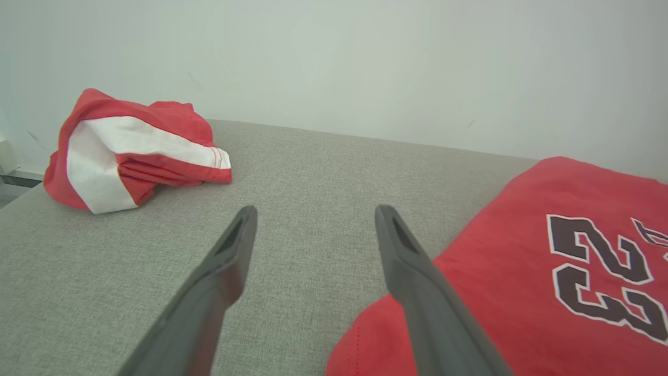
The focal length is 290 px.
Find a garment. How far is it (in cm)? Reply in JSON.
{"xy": [135, 146], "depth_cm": 24.2}
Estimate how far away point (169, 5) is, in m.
0.537
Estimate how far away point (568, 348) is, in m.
0.163
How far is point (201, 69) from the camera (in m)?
0.593
